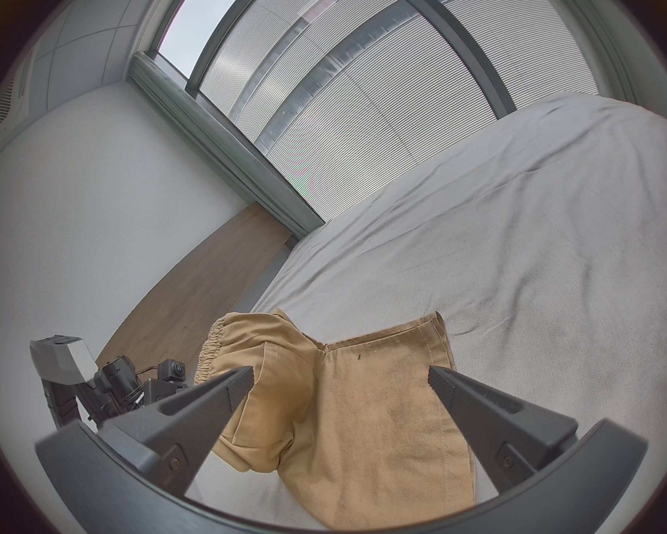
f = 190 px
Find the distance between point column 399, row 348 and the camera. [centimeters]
24.4 centimeters
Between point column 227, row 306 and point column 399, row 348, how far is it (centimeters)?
99.1 centimeters
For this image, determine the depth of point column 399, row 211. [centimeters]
59.8 centimeters
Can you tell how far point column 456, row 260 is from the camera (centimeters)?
28.3 centimeters
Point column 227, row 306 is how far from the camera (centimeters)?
96.1 centimeters
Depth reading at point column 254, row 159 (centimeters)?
116.0 centimeters
